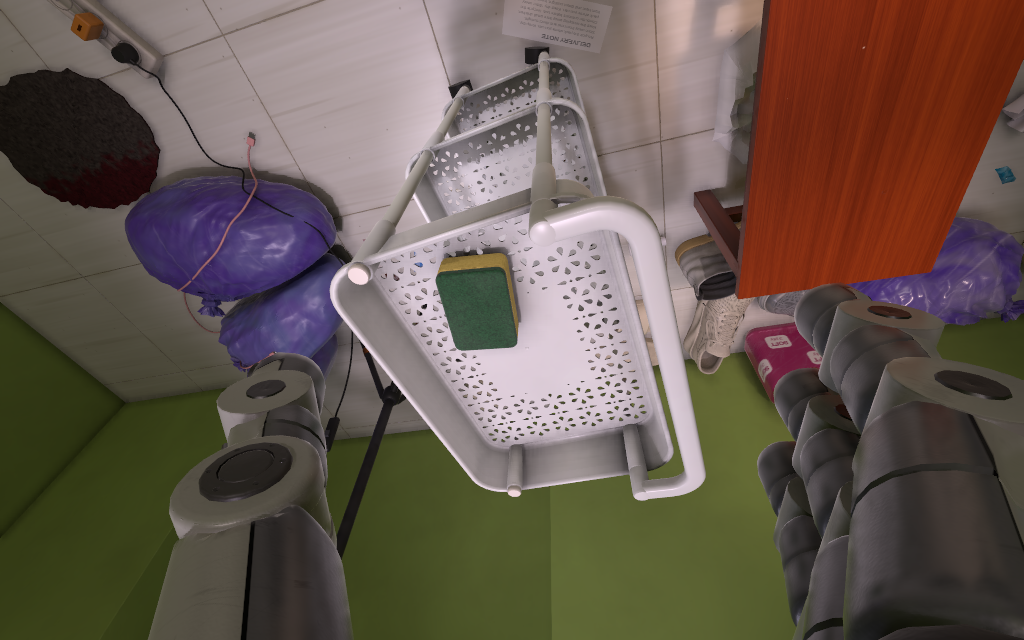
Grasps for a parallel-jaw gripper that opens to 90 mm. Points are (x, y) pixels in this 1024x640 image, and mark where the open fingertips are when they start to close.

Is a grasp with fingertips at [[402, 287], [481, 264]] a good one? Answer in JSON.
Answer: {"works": false, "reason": "finger_hits_object"}

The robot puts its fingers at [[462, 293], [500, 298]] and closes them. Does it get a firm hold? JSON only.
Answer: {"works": false, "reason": "too_narrow"}

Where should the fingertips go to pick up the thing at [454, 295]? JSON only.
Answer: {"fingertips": [[432, 282], [518, 259]]}

